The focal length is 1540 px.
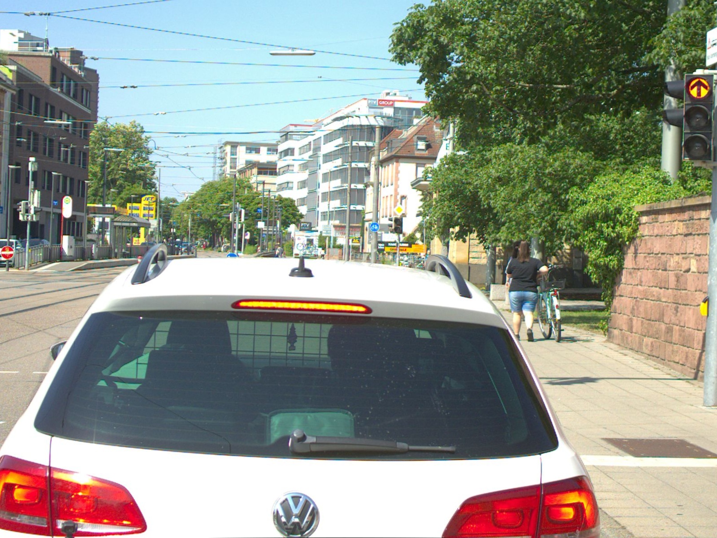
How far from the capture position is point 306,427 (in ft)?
12.4

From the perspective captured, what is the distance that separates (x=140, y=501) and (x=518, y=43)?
25.1 meters

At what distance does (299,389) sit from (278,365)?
106 millimetres

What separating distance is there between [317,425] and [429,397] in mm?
281

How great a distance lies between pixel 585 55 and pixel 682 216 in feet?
21.6

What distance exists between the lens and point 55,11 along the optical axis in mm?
27342

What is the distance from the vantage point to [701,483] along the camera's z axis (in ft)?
31.8

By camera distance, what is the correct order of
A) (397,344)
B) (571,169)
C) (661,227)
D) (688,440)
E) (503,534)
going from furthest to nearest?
1. (571,169)
2. (661,227)
3. (688,440)
4. (397,344)
5. (503,534)

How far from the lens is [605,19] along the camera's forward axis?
23585mm

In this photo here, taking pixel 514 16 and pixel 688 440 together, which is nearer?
pixel 688 440

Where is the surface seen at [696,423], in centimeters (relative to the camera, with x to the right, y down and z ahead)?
(297, 134, 1353)

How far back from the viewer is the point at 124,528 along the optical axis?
3.73 m

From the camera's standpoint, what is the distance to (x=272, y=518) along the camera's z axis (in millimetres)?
3604

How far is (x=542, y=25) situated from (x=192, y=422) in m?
21.8

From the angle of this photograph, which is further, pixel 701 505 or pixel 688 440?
pixel 688 440

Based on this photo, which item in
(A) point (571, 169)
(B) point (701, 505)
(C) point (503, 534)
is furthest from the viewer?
(A) point (571, 169)

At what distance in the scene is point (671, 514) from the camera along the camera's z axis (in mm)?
8434

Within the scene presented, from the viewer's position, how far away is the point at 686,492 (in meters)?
9.23

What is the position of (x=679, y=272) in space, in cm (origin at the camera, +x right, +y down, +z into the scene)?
(409, 4, 1964)

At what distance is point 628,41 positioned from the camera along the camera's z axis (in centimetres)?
2760

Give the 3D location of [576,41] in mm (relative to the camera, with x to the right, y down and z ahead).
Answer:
(3652, -3790, 25770)

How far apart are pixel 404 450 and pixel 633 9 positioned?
21.2 m

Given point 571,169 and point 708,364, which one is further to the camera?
point 571,169
